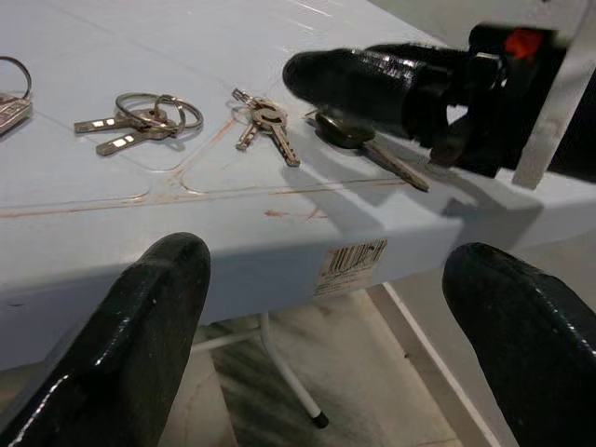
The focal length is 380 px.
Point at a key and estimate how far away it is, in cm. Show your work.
Location: (125, 142)
Opposite edges: (97, 150), (167, 129)
Size in pixels = √((167 - 97)² + (150 - 129)²) = 73 px
Real size ≈ 3.2 cm
Depth = focal length × real size / size in pixels = 380 × 3.2 / 73 = 16.7 cm
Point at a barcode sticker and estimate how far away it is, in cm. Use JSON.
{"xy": [348, 265], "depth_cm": 17.4}
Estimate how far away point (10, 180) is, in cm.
13.6
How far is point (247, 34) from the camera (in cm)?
33.7
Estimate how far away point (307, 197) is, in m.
0.170
